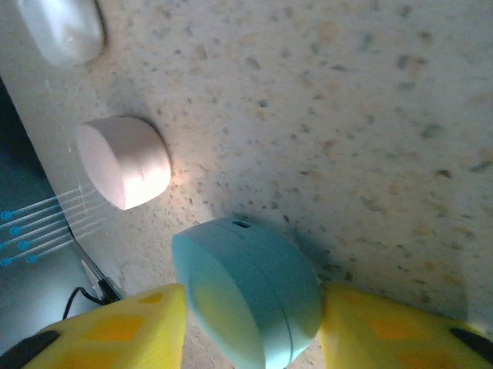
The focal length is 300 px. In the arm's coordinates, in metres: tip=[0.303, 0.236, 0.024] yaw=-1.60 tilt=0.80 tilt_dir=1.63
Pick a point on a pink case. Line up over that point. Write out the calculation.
Pink case: pixel (127, 161)
Spot straight below the gripper: (252, 299)
Offset right in the image: about -0.069 m
Offset up in the image: about 0.025 m
Image right, in the arm's axes = (cos(yaw), sin(yaw)) = (cos(-1.60), sin(-1.60)) = (-0.029, -1.000)
Image up, in the arm's axes = (-sin(yaw), cos(yaw)) = (1.000, -0.029)
Move = offset right * image right + offset up * image up = -0.069 * (-0.029, -1.000) + 0.025 * (1.000, -0.029) = (0.027, 0.068) m
New position = tip + move = (0.303, 0.236) + (0.027, 0.068) = (0.330, 0.304) m
Length of the move = sqrt(0.027^2 + 0.068^2) = 0.073 m
Lined up before moving (within 0.02 m)? 0.073 >= 0.02, so no
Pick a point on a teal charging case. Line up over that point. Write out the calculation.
Teal charging case: pixel (246, 300)
Spot straight below the gripper: (252, 299)
Offset right in the image: about 0.009 m
Offset up in the image: about 0.015 m
Image right, in the arm's axes = (cos(yaw), sin(yaw)) = (cos(-1.60), sin(-1.60)) = (-0.029, -1.000)
Image up, in the arm's axes = (-sin(yaw), cos(yaw)) = (1.000, -0.029)
Move = offset right * image right + offset up * image up = 0.009 * (-0.029, -1.000) + 0.015 * (1.000, -0.029) = (0.015, -0.009) m
New position = tip + move = (0.303, 0.236) + (0.015, -0.009) = (0.318, 0.227) m
Length of the move = sqrt(0.015^2 + (-0.009)^2) = 0.017 m
Lined up before moving (within 0.02 m)? 0.017 < 0.02, so yes
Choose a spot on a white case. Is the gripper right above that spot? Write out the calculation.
White case: pixel (62, 31)
Spot straight below the gripper: (252, 299)
Offset right in the image: about -0.110 m
Offset up in the image: about 0.072 m
Image right, in the arm's axes = (cos(yaw), sin(yaw)) = (cos(-1.60), sin(-1.60)) = (-0.029, -1.000)
Image up, in the arm's axes = (-sin(yaw), cos(yaw)) = (1.000, -0.029)
Move = offset right * image right + offset up * image up = -0.110 * (-0.029, -1.000) + 0.072 * (1.000, -0.029) = (0.075, 0.108) m
New position = tip + move = (0.303, 0.236) + (0.075, 0.108) = (0.378, 0.344) m
Length of the move = sqrt(0.075^2 + 0.108^2) = 0.131 m
Lined up (within 0.02 m)? 0.131 >= 0.02, so no
